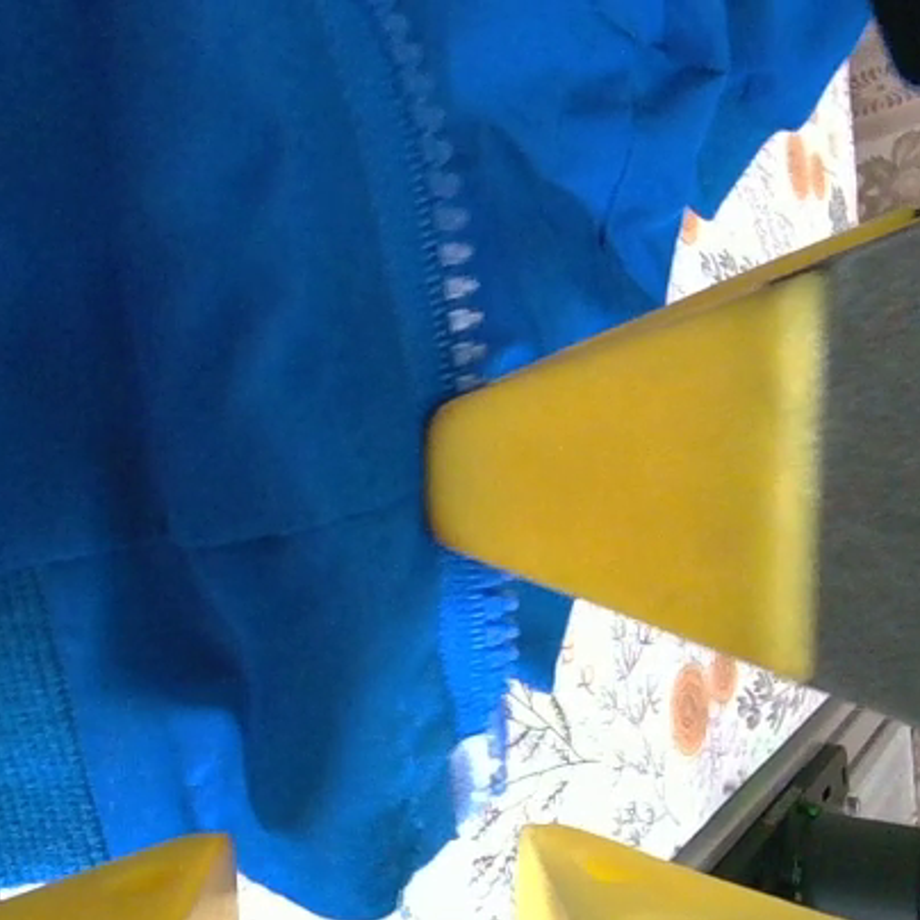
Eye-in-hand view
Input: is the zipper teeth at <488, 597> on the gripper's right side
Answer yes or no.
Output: Yes.
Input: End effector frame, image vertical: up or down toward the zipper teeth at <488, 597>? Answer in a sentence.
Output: The gripper should go up.
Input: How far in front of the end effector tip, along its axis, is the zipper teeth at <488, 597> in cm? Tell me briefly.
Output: 1.8 centimetres along the approach axis.
